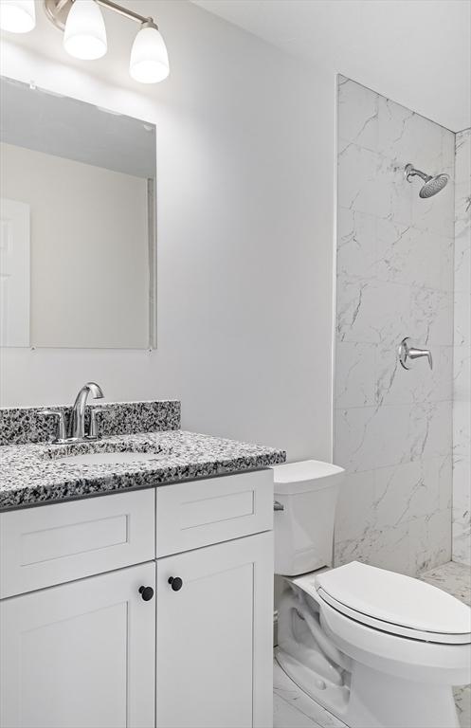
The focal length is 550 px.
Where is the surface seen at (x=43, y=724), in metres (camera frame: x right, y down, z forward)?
(-0.38, 0.70, 1.07)

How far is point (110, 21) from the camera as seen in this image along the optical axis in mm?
1726

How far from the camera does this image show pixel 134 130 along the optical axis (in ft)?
5.83

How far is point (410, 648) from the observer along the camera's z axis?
57.4 inches

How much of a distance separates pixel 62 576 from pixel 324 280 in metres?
1.66

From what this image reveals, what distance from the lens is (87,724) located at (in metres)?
1.13

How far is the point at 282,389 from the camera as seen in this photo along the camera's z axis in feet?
7.22

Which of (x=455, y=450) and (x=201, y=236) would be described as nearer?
(x=201, y=236)

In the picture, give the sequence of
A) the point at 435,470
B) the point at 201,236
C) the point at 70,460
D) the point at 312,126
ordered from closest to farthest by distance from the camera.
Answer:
1. the point at 70,460
2. the point at 201,236
3. the point at 312,126
4. the point at 435,470

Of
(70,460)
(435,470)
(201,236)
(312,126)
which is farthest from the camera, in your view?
(435,470)

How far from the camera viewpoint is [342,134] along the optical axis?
2453 millimetres

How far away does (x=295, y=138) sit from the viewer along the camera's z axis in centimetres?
224

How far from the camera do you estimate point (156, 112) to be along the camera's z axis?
183cm

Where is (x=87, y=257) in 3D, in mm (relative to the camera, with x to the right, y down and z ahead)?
(-458, -330, 1694)

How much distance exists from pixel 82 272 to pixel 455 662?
4.96 feet

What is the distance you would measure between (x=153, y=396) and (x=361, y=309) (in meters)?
1.17

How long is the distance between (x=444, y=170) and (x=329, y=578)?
2.34 metres

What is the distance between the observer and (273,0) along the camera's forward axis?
6.28ft

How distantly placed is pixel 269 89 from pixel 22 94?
99 cm

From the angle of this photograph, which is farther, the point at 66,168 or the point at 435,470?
the point at 435,470

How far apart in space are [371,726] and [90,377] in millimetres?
1382

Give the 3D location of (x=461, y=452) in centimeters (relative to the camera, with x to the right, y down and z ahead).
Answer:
(126, 50, 306)

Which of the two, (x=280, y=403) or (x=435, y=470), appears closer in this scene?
(x=280, y=403)
